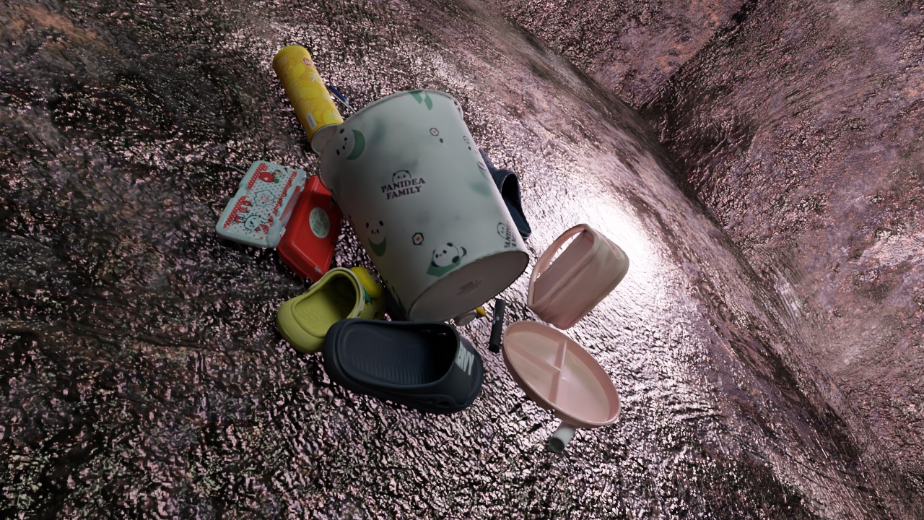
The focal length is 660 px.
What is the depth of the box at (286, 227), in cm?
91.6
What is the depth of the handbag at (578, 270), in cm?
128.6
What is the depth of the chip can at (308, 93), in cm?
115.6
